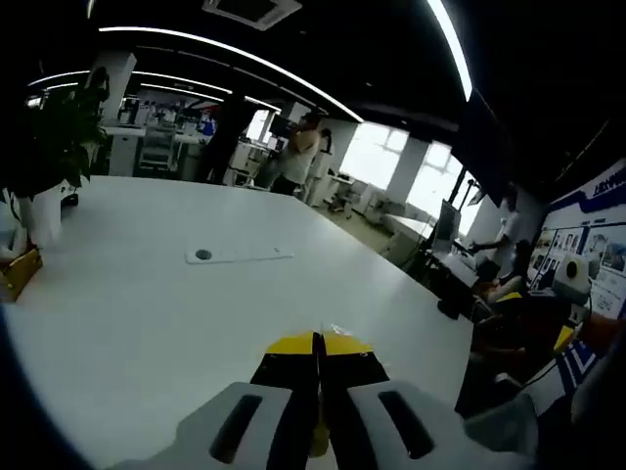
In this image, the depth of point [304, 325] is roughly 0.368 m.
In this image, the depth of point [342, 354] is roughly 0.076 m.
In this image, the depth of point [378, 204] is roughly 4.923 m.
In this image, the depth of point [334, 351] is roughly 0.080 m.
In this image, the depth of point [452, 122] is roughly 3.014 m.
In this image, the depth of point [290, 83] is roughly 4.499 m.
